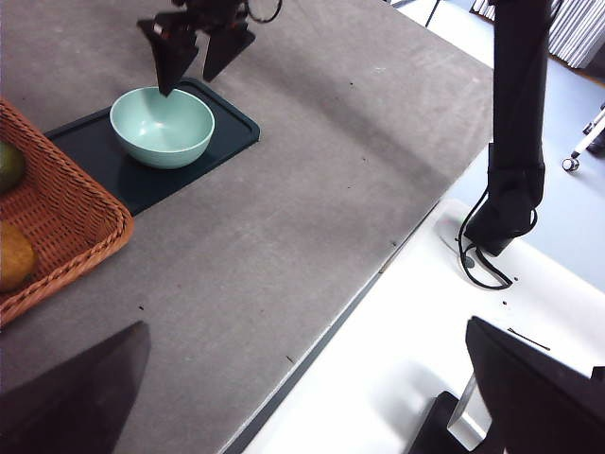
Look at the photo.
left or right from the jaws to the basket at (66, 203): left
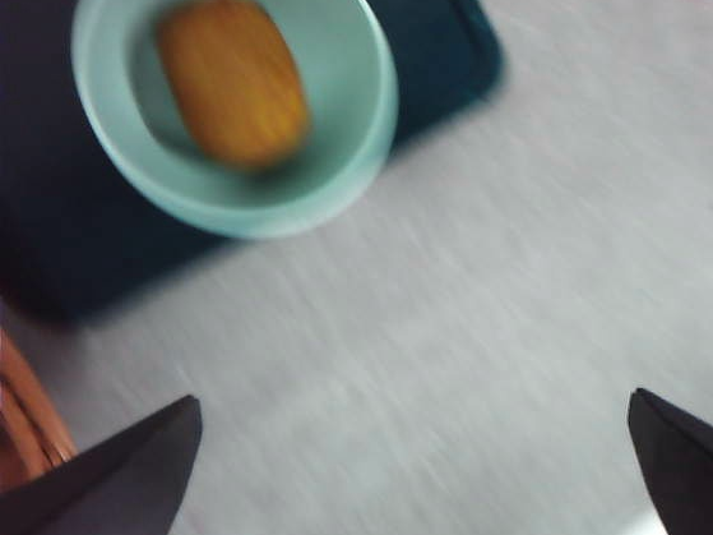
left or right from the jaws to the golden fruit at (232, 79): left
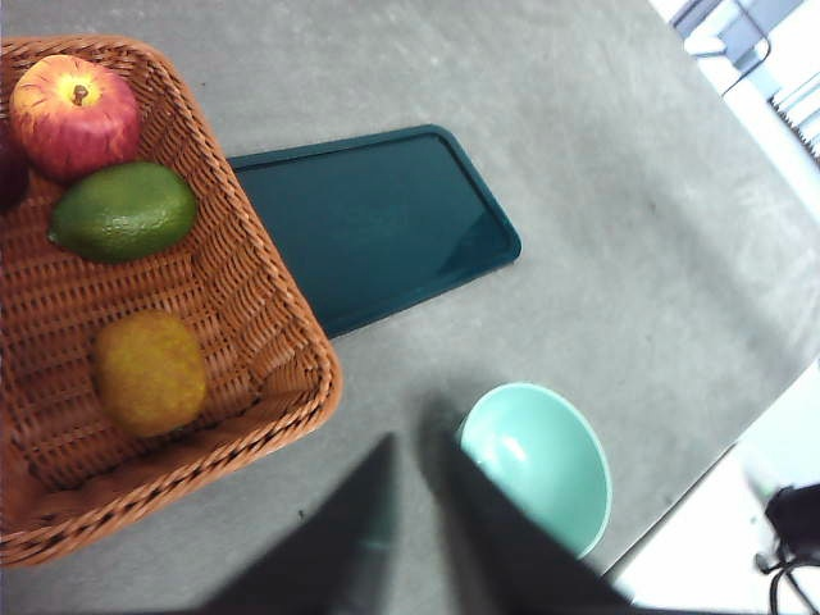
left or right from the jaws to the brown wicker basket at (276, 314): left
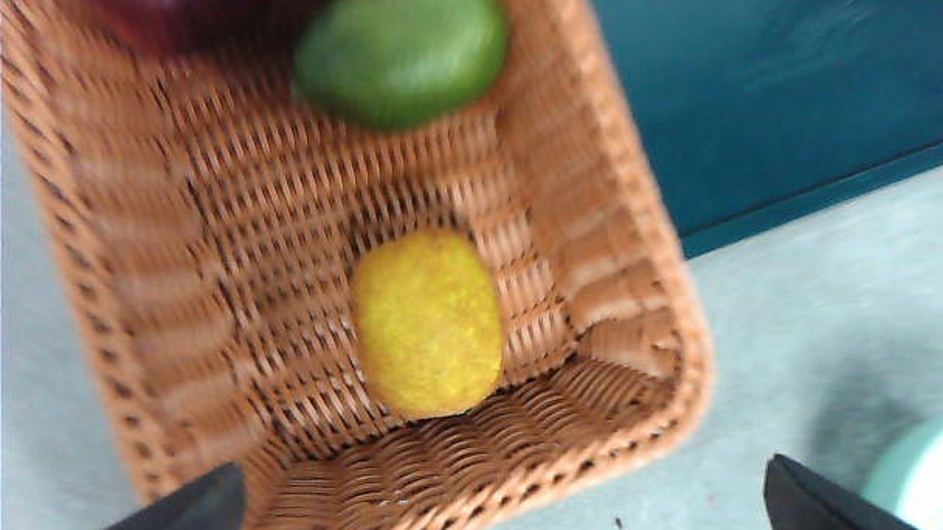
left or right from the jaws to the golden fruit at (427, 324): left
